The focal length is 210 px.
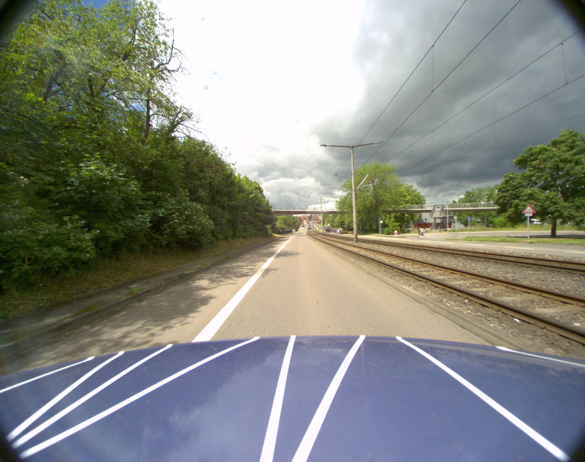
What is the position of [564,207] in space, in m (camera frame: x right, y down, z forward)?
(28.40, -2.71, 21.53)

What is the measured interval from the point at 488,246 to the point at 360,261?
478 inches

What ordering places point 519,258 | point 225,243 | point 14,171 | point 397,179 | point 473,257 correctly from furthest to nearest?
point 397,179 → point 225,243 → point 473,257 → point 519,258 → point 14,171

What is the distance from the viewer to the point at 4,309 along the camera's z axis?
400 cm

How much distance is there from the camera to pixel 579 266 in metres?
6.74

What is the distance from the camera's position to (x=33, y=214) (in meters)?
4.99

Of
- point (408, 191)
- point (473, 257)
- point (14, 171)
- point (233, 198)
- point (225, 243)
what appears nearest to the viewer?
point (14, 171)

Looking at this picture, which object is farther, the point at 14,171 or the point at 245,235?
the point at 245,235

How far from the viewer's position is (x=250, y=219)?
28.5 meters

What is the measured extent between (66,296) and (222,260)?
635cm

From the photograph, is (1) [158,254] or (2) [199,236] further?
(2) [199,236]

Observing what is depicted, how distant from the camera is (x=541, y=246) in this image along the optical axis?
14564 mm

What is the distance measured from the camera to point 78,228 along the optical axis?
5538 mm

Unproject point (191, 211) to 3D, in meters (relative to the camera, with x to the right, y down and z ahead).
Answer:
(-4.94, -1.05, 9.95)

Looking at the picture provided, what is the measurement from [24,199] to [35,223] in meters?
0.74

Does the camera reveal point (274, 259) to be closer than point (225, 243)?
Yes

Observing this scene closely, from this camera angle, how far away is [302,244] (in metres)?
24.4

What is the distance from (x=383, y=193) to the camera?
46891 millimetres

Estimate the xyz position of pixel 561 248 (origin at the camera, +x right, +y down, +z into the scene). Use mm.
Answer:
(16594, 962, 12738)

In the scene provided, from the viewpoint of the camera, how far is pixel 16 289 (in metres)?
4.49

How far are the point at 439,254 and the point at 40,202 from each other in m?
16.0

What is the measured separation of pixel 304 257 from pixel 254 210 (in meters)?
19.1

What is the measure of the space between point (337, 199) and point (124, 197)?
5218 cm
